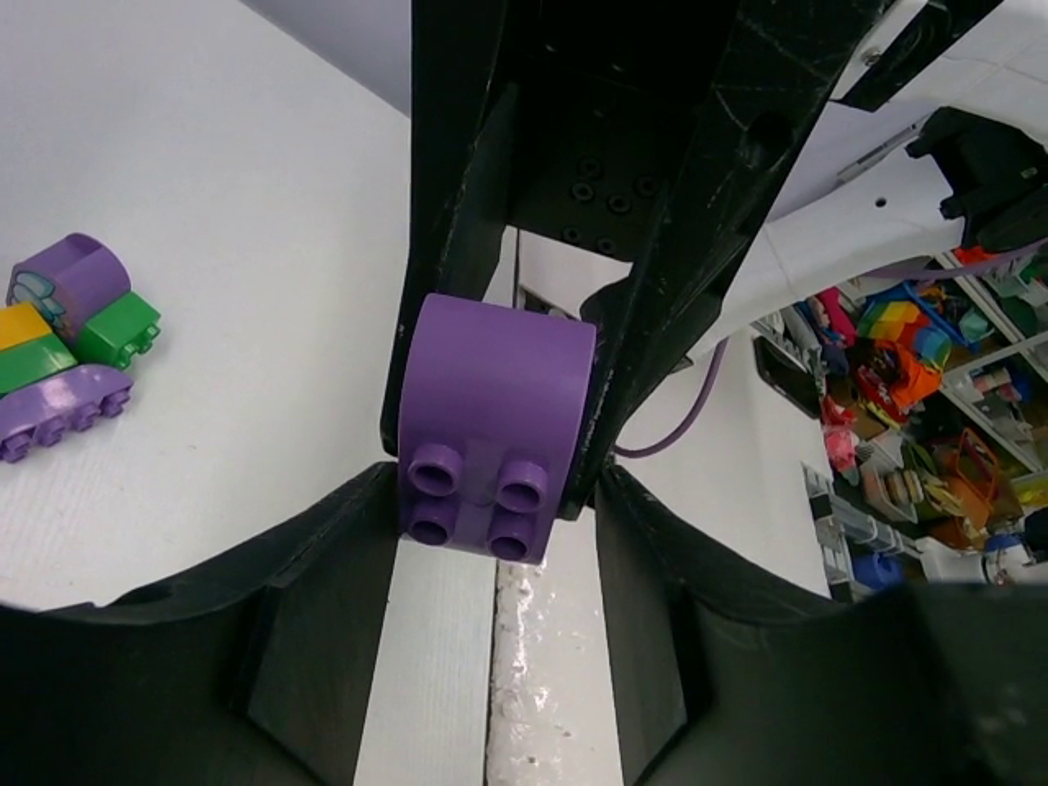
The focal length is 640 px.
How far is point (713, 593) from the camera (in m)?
0.075
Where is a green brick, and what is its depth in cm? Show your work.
Location: (121, 331)
Endpoints: (84, 363), (151, 308)
Span in pixels = √((151 - 84)² + (363 - 308)²) = 87 px
Real span ≈ 4.2 cm
Depth = focal length · real span / span in pixels = 640 · 4.2 / 87 = 30.9 cm
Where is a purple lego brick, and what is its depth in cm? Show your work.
Location: (496, 377)
Endpoints: (401, 413), (574, 447)
Span in pixels = √((574 - 401)² + (447 - 413)²) = 176 px
Real span ≈ 3.2 cm
Depth = focal length · real span / span in pixels = 640 · 3.2 / 176 = 11.6 cm
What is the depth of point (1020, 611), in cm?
3.3
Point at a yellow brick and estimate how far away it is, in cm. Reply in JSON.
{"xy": [23, 326], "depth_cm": 29.9}
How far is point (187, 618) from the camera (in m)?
0.058
